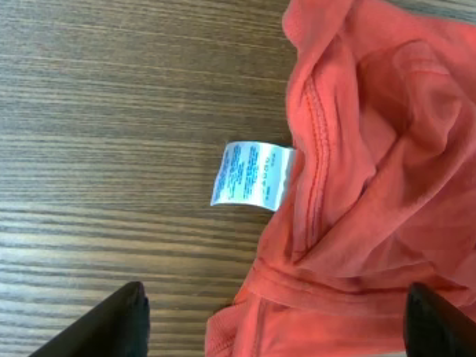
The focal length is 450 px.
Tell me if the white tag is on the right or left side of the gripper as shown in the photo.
left
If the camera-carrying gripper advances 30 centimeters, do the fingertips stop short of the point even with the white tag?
no
